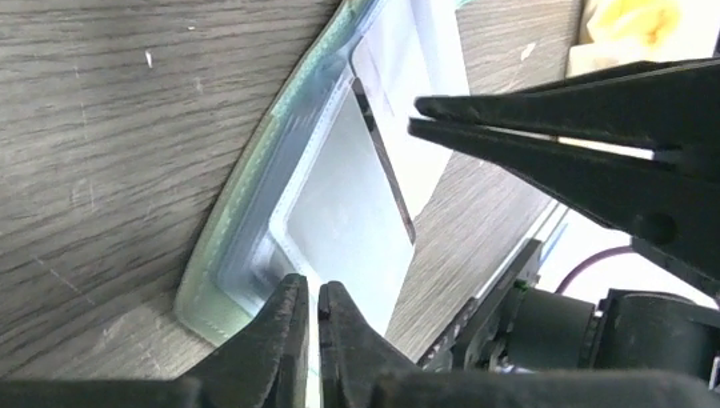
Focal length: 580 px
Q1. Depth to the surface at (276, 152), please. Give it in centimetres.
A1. 14.9 centimetres from the camera.

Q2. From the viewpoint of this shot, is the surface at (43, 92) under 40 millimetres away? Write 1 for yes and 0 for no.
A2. 0

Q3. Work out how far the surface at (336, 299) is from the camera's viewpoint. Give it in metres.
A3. The camera is 0.121 metres from the surface at (336, 299).

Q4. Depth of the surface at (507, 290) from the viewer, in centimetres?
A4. The surface at (507, 290) sits about 43.5 centimetres away.

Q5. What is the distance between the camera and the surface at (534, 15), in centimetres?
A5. Approximately 37.5 centimetres.

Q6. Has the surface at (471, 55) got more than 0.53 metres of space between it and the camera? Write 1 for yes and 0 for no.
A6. 0

